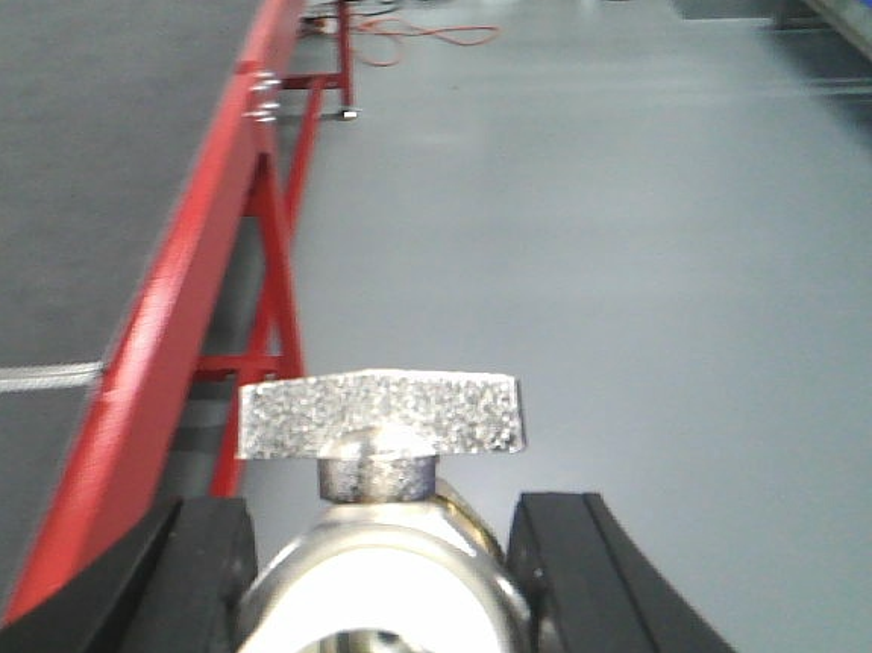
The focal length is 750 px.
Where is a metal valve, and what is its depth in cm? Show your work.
Location: (378, 426)
Endpoints: (240, 436), (522, 436)
Apparent size = 522 − 240 = 282 px
True size ≈ 6.5 cm
Depth = focal length × true size ÷ apparent size = 750 × 6.5 ÷ 282 = 17.3 cm
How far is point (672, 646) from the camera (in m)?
0.08
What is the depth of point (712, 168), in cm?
211.8
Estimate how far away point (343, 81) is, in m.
2.42
